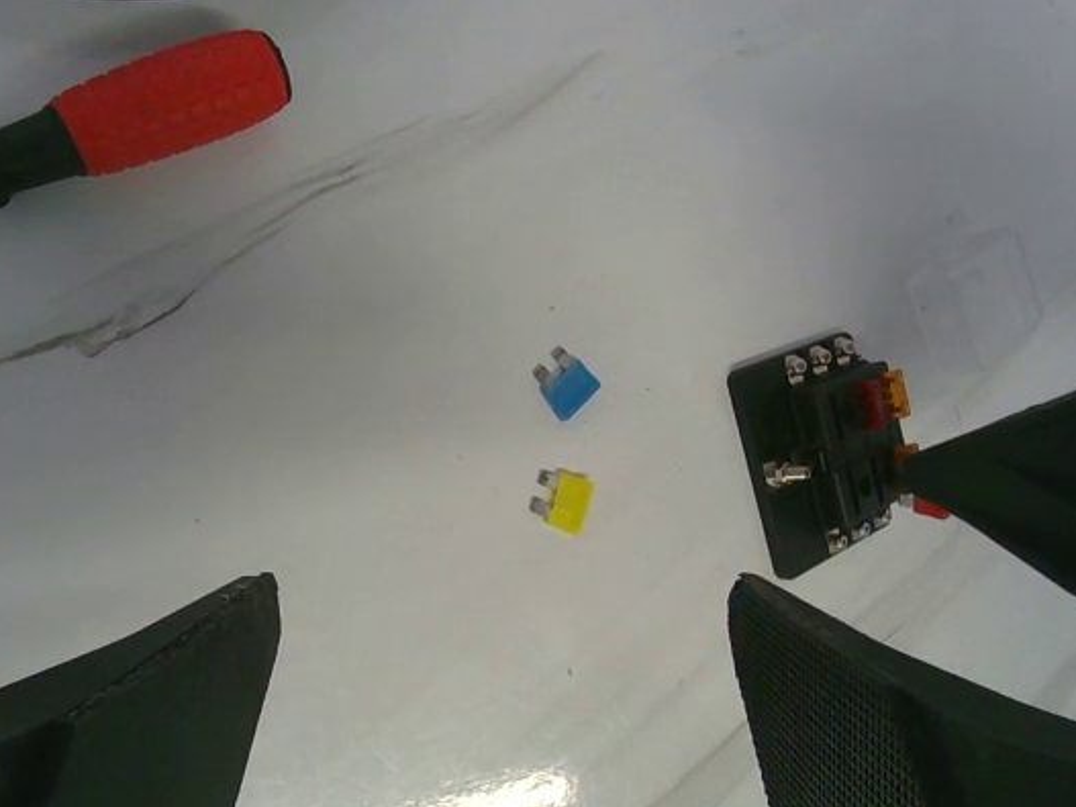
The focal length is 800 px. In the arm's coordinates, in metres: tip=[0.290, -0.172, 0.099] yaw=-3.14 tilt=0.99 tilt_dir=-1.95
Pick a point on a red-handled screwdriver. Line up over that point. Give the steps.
Red-handled screwdriver: pixel (186, 97)
Spot straight below the gripper: (323, 555)
Gap right in the picture ≈ -0.041 m
Gap up in the picture ≈ 0.114 m
Picture right, in the arm's axes = (cos(yaw), sin(yaw)) = (cos(-3.14), sin(-3.14)) = (-1.000, -0.002)
Picture up, in the arm's axes = (-sin(yaw), cos(yaw)) = (0.002, -1.000)
Move = gap right × picture right + gap up × picture up = -0.041 × (-1.000, -0.002) + 0.114 × (0.002, -1.000) = (0.041, -0.114) m
New position = tip + move = (0.290, -0.172) + (0.041, -0.114) = (0.331, -0.286) m
Length of the move = √(0.041² + (-0.114)²) = 0.121 m
Lined up to begin with (within 0.02 m)? 0.121 ≥ 0.02, so no
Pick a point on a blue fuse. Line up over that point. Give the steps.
Blue fuse: pixel (568, 385)
Spot straight below the gripper: (323, 555)
Gap right in the picture ≈ 0.083 m
Gap up in the picture ≈ 0.055 m
Picture right, in the arm's axes = (cos(yaw), sin(yaw)) = (cos(-3.14), sin(-3.14)) = (-1.000, -0.002)
Picture up, in the arm's axes = (-sin(yaw), cos(yaw)) = (0.002, -1.000)
Move = gap right × picture right + gap up × picture up = 0.083 × (-1.000, -0.002) + 0.055 × (0.002, -1.000) = (-0.083, -0.055) m
New position = tip + move = (0.290, -0.172) + (-0.083, -0.055) = (0.207, -0.227) m
Length of the move = √((-0.083)² + (-0.055)²) = 0.100 m
Lined up to begin with (within 0.02 m)? 0.100 ≥ 0.02, so no
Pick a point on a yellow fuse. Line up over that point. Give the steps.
Yellow fuse: pixel (564, 507)
Spot straight below the gripper: (323, 555)
Gap right in the picture ≈ 0.081 m
Gap up in the picture ≈ 0.014 m
Picture right, in the arm's axes = (cos(yaw), sin(yaw)) = (cos(-3.14), sin(-3.14)) = (-1.000, -0.002)
Picture up, in the arm's axes = (-sin(yaw), cos(yaw)) = (0.002, -1.000)
Move = gap right × picture right + gap up × picture up = 0.081 × (-1.000, -0.002) + 0.014 × (0.002, -1.000) = (-0.081, -0.014) m
New position = tip + move = (0.290, -0.172) + (-0.081, -0.014) = (0.209, -0.186) m
Length of the move = √((-0.081)² + (-0.014)²) = 0.082 m
Lined up to begin with (within 0.02 m)? 0.082 ≥ 0.02, so no
